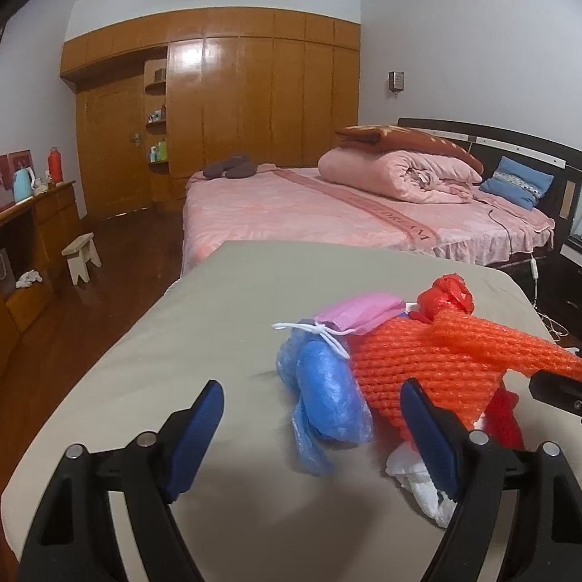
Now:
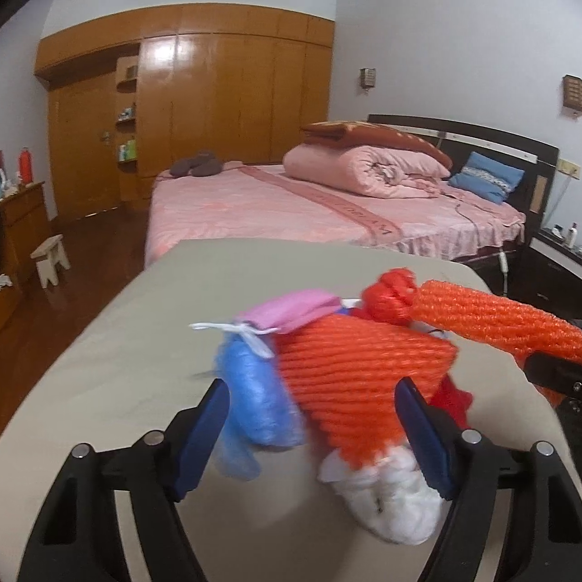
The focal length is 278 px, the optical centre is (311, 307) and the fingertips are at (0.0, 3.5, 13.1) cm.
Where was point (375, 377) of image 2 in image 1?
[446, 377]
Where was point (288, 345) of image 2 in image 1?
[357, 346]
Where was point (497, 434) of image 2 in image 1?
[540, 433]
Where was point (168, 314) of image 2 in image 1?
[223, 314]
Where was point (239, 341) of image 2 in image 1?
[317, 341]
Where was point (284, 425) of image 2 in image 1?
[358, 422]
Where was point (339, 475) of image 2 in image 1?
[405, 468]
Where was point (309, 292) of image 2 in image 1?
[379, 296]
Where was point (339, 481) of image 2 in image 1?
[405, 474]
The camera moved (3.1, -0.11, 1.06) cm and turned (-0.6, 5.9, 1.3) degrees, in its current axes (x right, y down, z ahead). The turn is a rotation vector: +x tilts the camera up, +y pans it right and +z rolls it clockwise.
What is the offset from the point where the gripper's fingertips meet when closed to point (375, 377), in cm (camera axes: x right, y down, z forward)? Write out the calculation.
In image 1: (446, 377)
Lens distortion: too large to triangulate
Depth ≈ 15.5 cm
Right of the camera ≈ 3.7 cm
Down from the camera ≈ 4.1 cm
From the fingertips = (right, down, depth) − fingertips = (3.7, 4.1, 15.5) − (0.0, 3.5, 13.1) = (3.7, 0.6, 2.4) cm
Between the fingers? no
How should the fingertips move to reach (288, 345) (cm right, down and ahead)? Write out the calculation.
In image 1: (357, 346)
Lens distortion: small
Without the rotation = (357, 346) rotated by (0.6, -5.9, -1.3) degrees = (329, 342)
Parallax in x = 329 − 288 = 41 px
Pixels from centre = 329 − 311 = 18 px
Depth = (focal length × move right − pixels from centre × move ahead) ÷ parallax = (278 × 3.1 − 18 × 1.06) ÷ 41 = (861.8 − 19.08) ÷ 41 = 842.72 ÷ 41 = 20.6 cm
Right of the camera = (x − centre x) × depth ÷ focal length = (288 − 311) × 20.6 ÷ 278 = -1.7 cm
Down from the camera = (y − centre y) × depth ÷ focal length = (345 − 307) × 20.6 ÷ 278 = 2.8 cm
From the fingertips = (right, down, depth) − fingertips = (-1.7, 2.8, 20.6) − (0.0, 3.5, 13.1) = (-1.7, -0.7, 7.5) cm
Between the fingers? no
